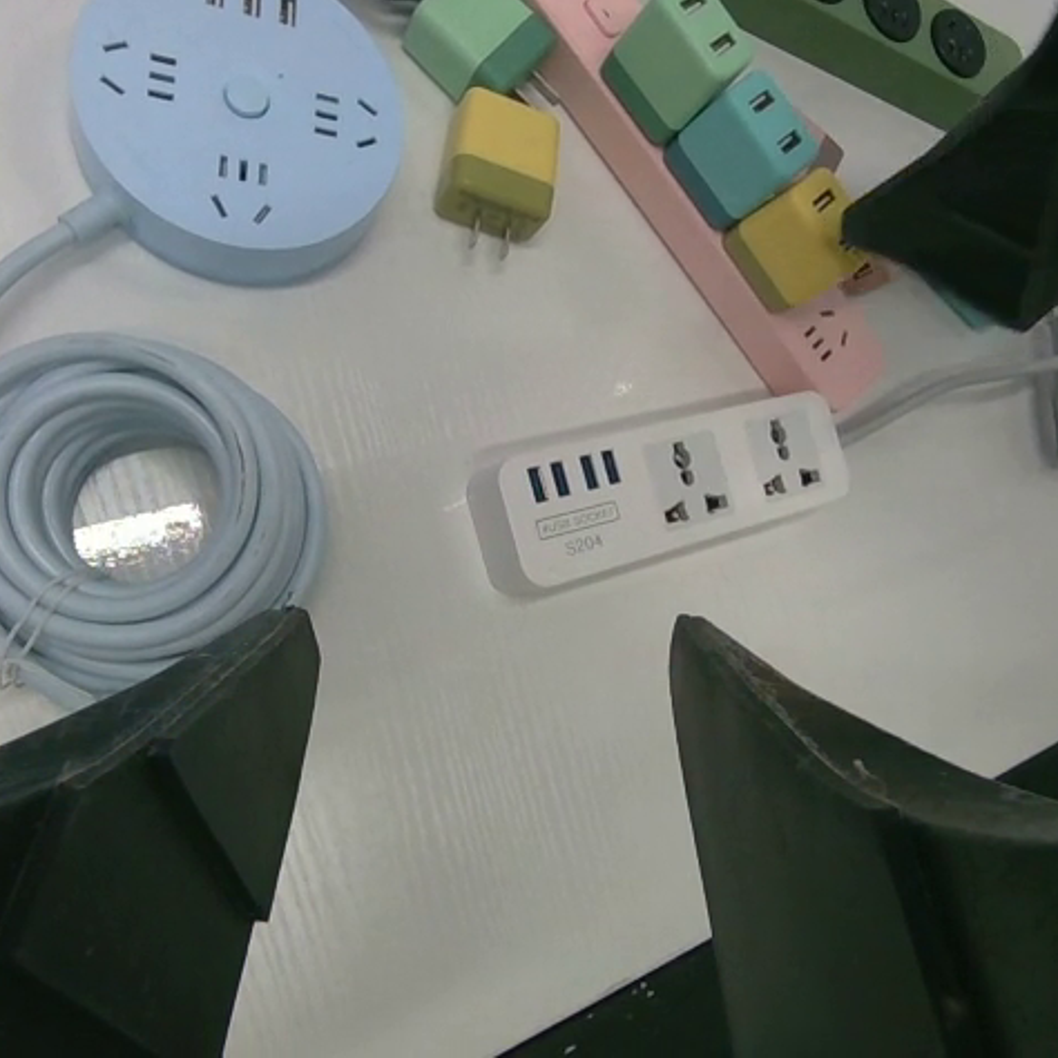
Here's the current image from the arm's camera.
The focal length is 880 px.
gripper aperture needed for the teal plug seen at [742, 152]? (in mm) Tell me briefly.
Answer:
Close to 48 mm.
I want the one farther from the camera, the teal plug seen at [742, 152] or the pink power strip. Tell me briefly.
Answer:
The pink power strip, I'd say.
How far does the camera sit from the yellow plug seen at [786, 248]? (in mm) Tell me briefly.
Answer:
Around 337 mm.
